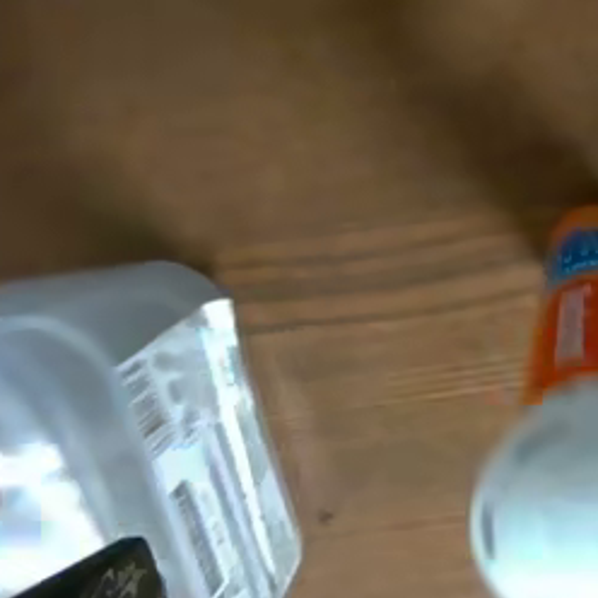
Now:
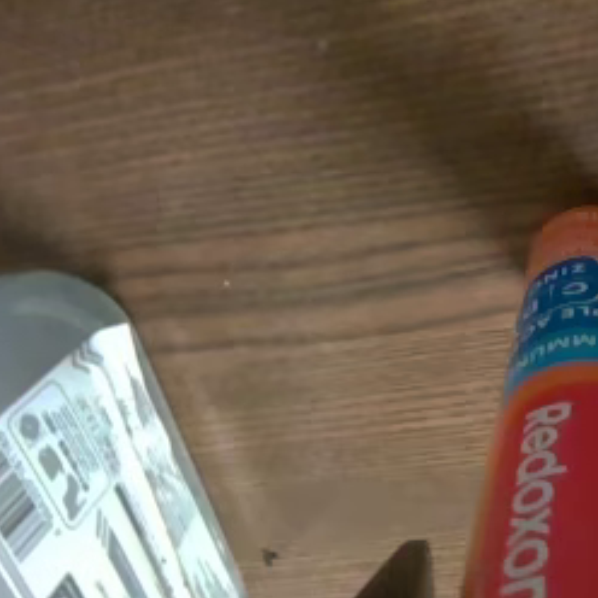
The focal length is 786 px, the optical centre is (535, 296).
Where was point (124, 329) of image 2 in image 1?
[227, 303]
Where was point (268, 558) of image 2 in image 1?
[324, 518]
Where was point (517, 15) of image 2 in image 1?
[537, 59]
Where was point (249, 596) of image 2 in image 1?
[306, 553]
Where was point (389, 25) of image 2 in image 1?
[441, 67]
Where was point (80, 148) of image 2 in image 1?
[201, 163]
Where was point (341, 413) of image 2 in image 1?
[392, 383]
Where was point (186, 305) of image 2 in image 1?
[272, 290]
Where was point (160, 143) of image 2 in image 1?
[262, 159]
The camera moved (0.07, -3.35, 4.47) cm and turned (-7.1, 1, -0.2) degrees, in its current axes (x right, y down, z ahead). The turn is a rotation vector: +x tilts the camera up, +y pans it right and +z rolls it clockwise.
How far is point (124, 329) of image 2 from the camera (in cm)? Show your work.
In image 1: (227, 303)
Lens distortion: small
Without the rotation = (227, 303) rotated by (7.1, -1, 0.2) degrees = (209, 204)
Shift in y = 204 - 329 = -125 px
Pixels from centre = 204 - 296 = -92 px
Depth = (focal length * move down - pixels from centre * move ahead) / shift = (786 * (-3.35) - (-92) * 4.47) / (-125) = (-2633.1 - (-411.24)) / (-125) = -2221.86 / (-125) = 17.8 cm
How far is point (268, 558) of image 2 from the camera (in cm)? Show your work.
In image 1: (324, 518)
Lens distortion: small
Without the rotation = (324, 518) rotated by (7.1, -1, 0.2) degrees = (314, 416)
Shift in y = 416 - 558 = -142 px
Pixels from centre = 416 - 296 = 120 px
Depth = (focal length * move down - pixels from centre * move ahead) / shift = (786 * (-3.35) - 120 * 4.47) / (-142) = (-2633.1 - 536.4) / (-142) = -3169.5 / (-142) = 22.3 cm
